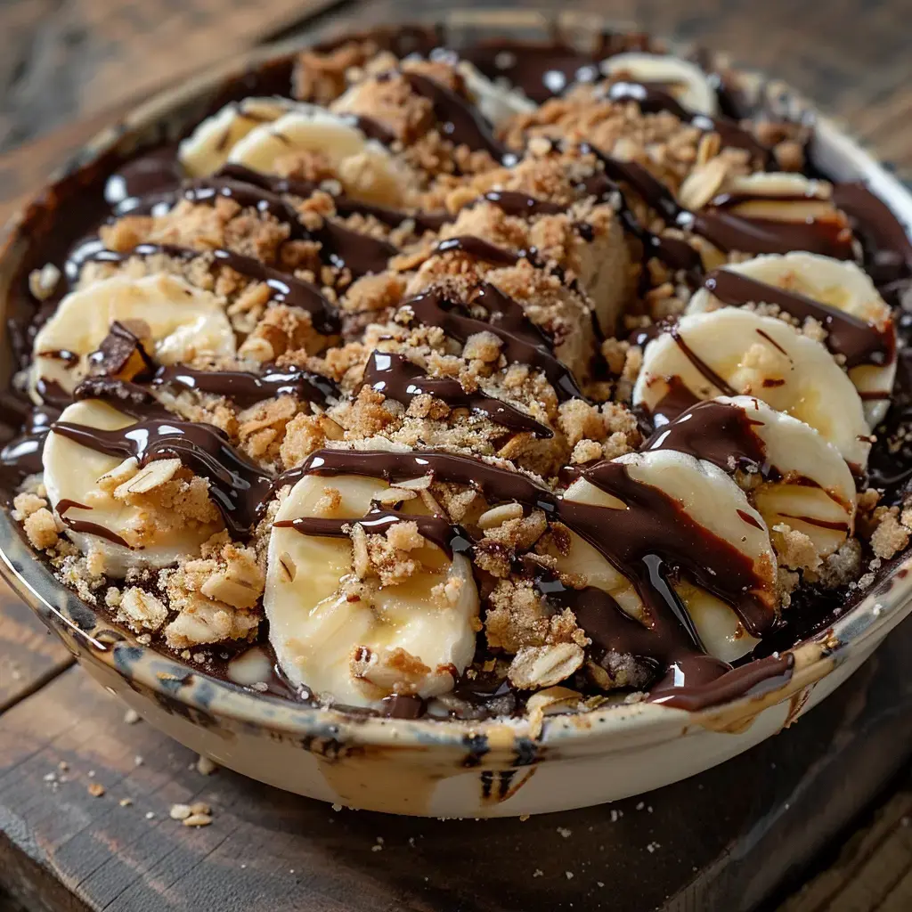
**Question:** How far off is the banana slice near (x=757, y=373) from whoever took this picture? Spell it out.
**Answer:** Twenty-three centimetres

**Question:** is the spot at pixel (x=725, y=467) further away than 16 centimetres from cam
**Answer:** Yes

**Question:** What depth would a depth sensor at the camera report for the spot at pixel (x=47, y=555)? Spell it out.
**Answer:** Twenty-two centimetres

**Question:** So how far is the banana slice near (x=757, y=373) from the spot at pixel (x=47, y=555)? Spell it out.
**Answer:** Ten centimetres

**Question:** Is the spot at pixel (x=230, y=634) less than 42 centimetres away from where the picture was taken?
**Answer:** Yes

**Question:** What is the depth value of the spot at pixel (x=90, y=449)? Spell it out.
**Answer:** Twenty-three centimetres

